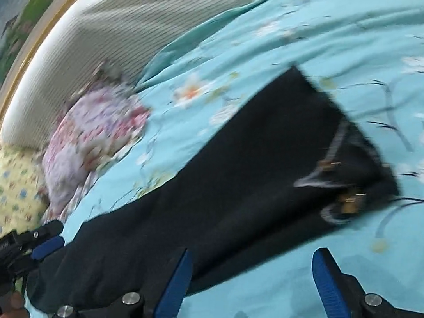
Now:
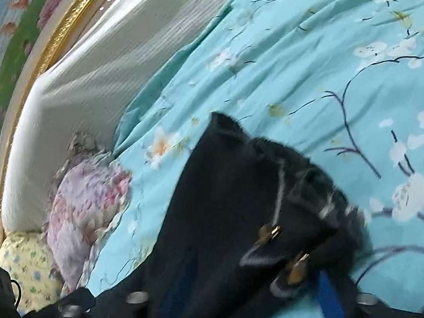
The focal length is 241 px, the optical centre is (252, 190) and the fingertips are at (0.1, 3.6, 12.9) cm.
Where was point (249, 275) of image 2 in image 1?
[305, 195]
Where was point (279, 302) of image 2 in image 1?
[327, 227]
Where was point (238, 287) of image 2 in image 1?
[292, 204]
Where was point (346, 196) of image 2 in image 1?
[383, 157]
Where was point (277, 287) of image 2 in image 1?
[328, 214]
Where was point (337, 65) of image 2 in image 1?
[385, 63]
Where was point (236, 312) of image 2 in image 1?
[281, 230]
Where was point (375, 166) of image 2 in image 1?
[409, 142]
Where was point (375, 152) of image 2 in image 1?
[410, 133]
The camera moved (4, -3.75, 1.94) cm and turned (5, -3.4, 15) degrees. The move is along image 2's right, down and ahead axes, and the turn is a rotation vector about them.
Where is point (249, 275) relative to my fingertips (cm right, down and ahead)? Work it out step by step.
Same point in image 1: (305, 195)
Lens distortion: small
Corrected for the turn = (305, 195) rotated by (-5, 3.4, -15) degrees = (322, 200)
Parallax in y = 200 - 275 = -75 px
Pixels from centre = 200 - 190 = 10 px
Depth = (focal length * move down - pixels from centre * move ahead) / parallax = (241 * (-3.75) - 10 * 1.94) / (-75) = (-903.75 - 19.4) / (-75) = -923.15 / (-75) = 12.3 cm
Right of the camera: about -0.2 cm
Down from the camera: about 4.6 cm
Offset = (right, down, depth) - fingertips = (-0.2, 4.6, 12.3) - (0.1, 3.6, 12.9) = (-0.3, 1.0, -0.6) cm
Between the fingers? yes
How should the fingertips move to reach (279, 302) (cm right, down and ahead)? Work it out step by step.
Same point in image 1: (327, 227)
Lens distortion: too large to triangulate
Depth: about 11.8 cm
Right of the camera: about 1.5 cm
Down from the camera: about 6.0 cm
Offset = (right, down, depth) - fingertips = (1.5, 6.0, 11.8) - (0.1, 3.6, 12.9) = (1.4, 2.4, -1.1) cm
Between the fingers? no
